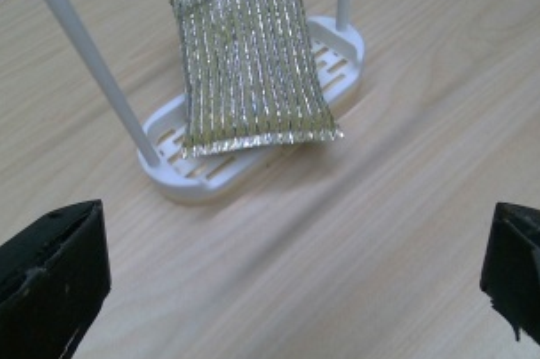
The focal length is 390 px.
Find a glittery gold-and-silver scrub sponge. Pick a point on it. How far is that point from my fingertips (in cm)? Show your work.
Where the fingertips would meet: pixel (292, 219), depth ≈ 11.4 cm
Glittery gold-and-silver scrub sponge: pixel (254, 100), depth ≈ 23.2 cm
Ahead = object depth - fingertip depth = 23.2 - 11.4 = 11.8 cm
Right of the fingertips ≈ -1.2 cm
Down from the fingertips ≈ -6.4 cm
Distance = √(ahead² + right² + down²) = √(11.8² + (-1.2)² + (-6.4)²) = 13.5 cm
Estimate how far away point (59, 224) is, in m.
0.077
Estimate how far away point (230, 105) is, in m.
0.231
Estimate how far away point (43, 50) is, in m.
0.325
